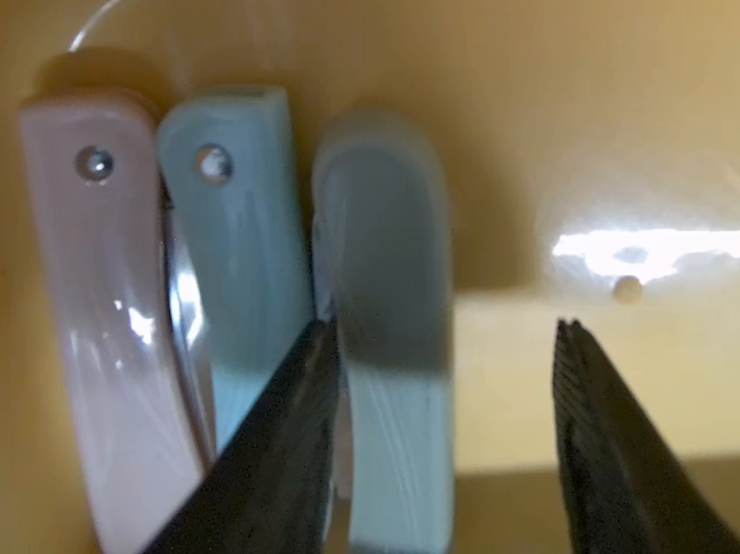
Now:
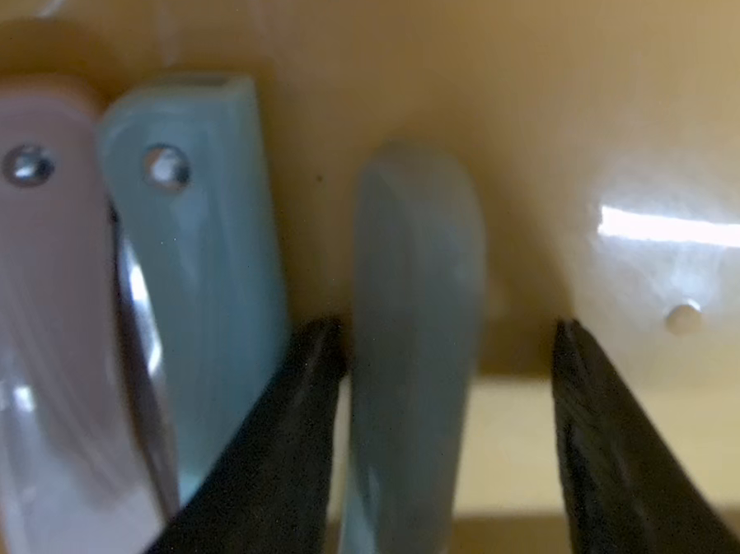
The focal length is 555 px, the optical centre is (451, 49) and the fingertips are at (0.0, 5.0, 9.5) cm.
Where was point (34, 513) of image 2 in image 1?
[103, 447]
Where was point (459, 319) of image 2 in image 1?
[439, 293]
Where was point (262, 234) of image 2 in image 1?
[287, 219]
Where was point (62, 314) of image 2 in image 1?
[121, 286]
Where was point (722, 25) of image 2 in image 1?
[648, 36]
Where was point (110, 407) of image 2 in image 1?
[160, 368]
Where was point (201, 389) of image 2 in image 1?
[239, 350]
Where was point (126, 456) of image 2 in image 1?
[172, 411]
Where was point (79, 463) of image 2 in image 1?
[137, 413]
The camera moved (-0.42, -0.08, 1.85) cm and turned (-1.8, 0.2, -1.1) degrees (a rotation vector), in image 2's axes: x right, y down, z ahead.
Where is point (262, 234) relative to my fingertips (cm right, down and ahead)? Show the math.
Same point in image 1: (287, 219)
Lens distortion: small
Without the rotation = (287, 219) rotated by (1.8, -0.2, 1.1) degrees = (283, 197)
Disparity in y = 197 − 234 = -37 px
Pixels from centre = 197 − 49 = 148 px
Depth = (focal length × move down − pixels from centre × move ahead) / disparity = (555 × (-0.08) − 148 × 1.85) / (-37) = (-44.4 − 273.8) / (-37) = -318.2 / (-37) = 8.6 cm
Right of the camera ≈ -2.9 cm
Down from the camera ≈ 2.7 cm
From the fingertips = (right, down, depth) − fingertips = (-2.9, 2.7, 8.6) − (0.0, 5.0, 9.5) = (-2.9, -2.3, -0.9) cm
Would the fingertips close on that exact spot? no
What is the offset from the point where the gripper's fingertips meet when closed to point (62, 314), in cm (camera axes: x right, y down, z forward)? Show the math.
Same point in image 1: (121, 286)
Lens distortion: small
Without the rotation = (121, 286) rotated by (1.8, -0.2, 1.1) degrees = (118, 260)
Disparity in x = 118 − 62 = 56 px
Pixels from centre = 118 − 451 = -333 px
Depth = (focal length × move right − pixels from centre × move ahead) / disparity = (555 × (-0.42) − (-333) × 1.85) / 56 = (-233.1 − (-616.05)) / 56 = 382.95 / 56 = 6.8 cm
Right of the camera ≈ -4.8 cm
Down from the camera ≈ 3.1 cm
From the fingertips = (right, down, depth) − fingertips = (-4.8, 3.1, 6.8) − (0.0, 5.0, 9.5) = (-4.8, -1.9, -2.7) cm
Would the fingertips close on that exact spot? no
